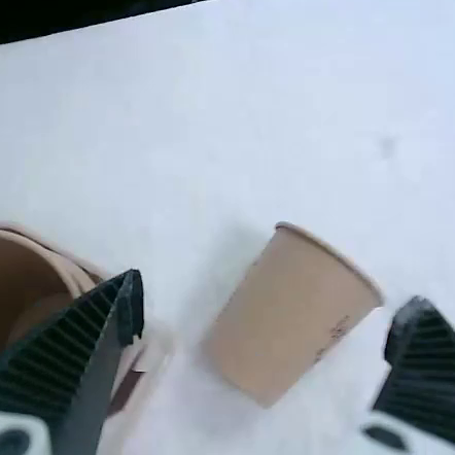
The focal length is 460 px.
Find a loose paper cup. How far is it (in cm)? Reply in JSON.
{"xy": [295, 312], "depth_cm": 23.9}
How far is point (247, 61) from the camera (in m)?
0.353
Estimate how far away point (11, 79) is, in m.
0.379
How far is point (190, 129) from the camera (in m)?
0.344
